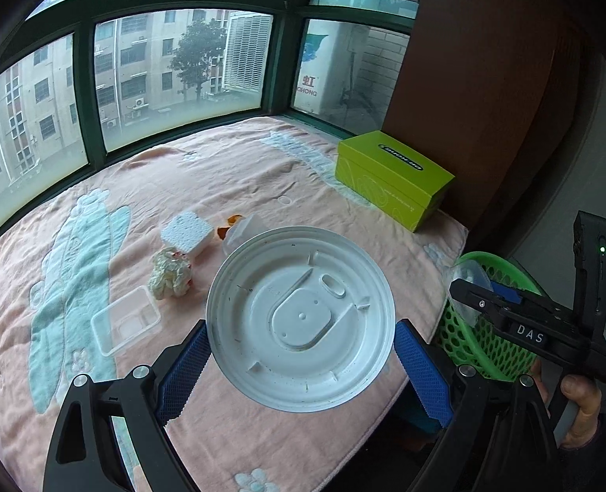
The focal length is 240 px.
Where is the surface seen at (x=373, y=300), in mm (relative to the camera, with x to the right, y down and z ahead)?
(36, 28, 117)

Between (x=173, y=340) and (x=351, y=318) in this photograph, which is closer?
(x=351, y=318)

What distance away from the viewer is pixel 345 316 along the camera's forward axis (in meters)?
0.12

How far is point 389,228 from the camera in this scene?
0.40 meters

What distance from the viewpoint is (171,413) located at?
5.9 cm

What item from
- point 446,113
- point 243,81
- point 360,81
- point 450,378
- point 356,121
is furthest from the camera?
point 356,121

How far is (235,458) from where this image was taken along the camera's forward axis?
0.488ft

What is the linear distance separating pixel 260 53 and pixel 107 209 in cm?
67.8

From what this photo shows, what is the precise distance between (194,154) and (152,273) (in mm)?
363

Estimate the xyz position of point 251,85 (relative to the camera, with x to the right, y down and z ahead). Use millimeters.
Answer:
(-176, -555, 688)

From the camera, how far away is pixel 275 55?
0.62 metres

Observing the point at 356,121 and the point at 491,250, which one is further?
the point at 356,121

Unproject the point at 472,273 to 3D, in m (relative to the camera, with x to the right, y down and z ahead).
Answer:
(0.160, 0.024, 0.186)

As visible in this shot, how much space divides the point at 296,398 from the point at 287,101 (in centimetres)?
92.0

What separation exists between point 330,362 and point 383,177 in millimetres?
367

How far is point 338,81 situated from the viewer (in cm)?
88.6

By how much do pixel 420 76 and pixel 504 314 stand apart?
19.20 inches

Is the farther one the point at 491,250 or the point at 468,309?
the point at 491,250

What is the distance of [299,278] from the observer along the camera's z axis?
5.01 inches

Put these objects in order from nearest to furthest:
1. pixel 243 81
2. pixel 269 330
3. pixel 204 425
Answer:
pixel 269 330 < pixel 204 425 < pixel 243 81

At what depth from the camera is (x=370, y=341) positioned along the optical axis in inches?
4.30

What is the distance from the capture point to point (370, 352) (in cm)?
10.5
